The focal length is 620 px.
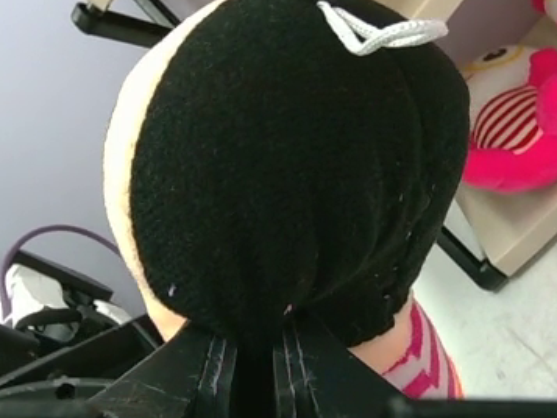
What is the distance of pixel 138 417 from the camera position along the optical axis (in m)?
0.070

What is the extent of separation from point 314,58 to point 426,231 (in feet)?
0.137

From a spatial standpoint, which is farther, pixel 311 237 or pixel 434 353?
pixel 434 353

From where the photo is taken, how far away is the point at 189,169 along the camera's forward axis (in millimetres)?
103

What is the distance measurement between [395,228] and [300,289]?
0.070ft

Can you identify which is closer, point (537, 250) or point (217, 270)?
point (217, 270)

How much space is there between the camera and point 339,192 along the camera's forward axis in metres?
0.108

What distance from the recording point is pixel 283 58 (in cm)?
10.5

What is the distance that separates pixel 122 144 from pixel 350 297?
5.4 cm

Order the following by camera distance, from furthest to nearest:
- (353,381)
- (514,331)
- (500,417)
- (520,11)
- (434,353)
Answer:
(520,11), (514,331), (434,353), (353,381), (500,417)

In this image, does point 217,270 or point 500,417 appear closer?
point 500,417

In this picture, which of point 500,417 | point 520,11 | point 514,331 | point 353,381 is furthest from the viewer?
point 520,11

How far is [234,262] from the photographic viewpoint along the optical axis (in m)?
0.107

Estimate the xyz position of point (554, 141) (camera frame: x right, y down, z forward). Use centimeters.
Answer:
(22.1, -5.4, 49.7)

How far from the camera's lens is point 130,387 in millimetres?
82

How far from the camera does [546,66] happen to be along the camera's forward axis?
1.722 ft

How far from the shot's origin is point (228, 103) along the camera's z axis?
4.07 inches

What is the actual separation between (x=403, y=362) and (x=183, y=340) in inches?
2.70

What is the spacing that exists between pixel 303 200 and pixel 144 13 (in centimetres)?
56.7

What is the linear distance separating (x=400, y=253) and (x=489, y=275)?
47.4cm

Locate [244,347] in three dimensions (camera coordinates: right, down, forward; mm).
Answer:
(-6, 26, 113)

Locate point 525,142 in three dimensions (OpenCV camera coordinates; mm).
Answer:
(201, -54, 507)

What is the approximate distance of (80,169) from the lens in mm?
734
